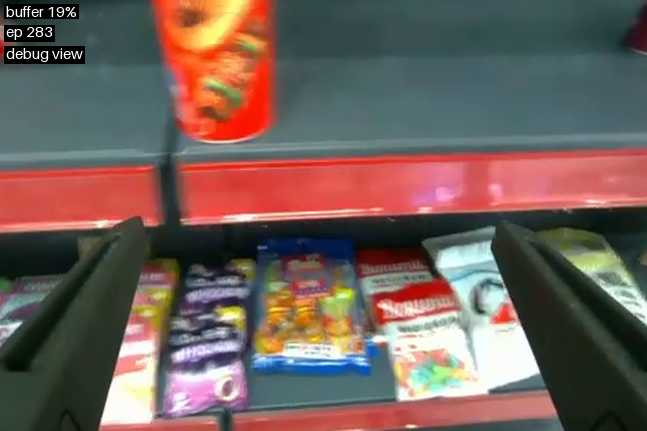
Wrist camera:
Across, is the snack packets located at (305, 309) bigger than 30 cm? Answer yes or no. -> no
